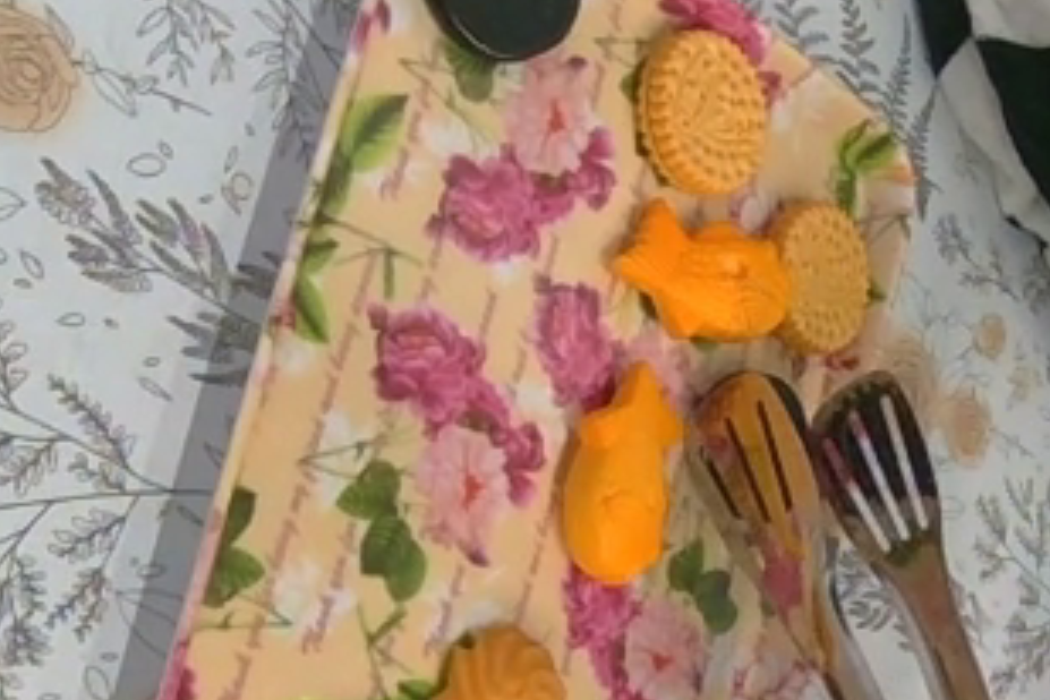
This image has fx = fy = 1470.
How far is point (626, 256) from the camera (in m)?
0.417
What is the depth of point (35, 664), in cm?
32.3
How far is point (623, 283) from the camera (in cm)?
42.6
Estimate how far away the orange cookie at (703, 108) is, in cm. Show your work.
Real size: about 4.7 cm
Endpoints: (703, 32), (703, 191)
Size in the image = 191 - 32 = 159 px
Distance = focal length * real size / size in the image = 1470 * 4.7 / 159 = 43.5 cm
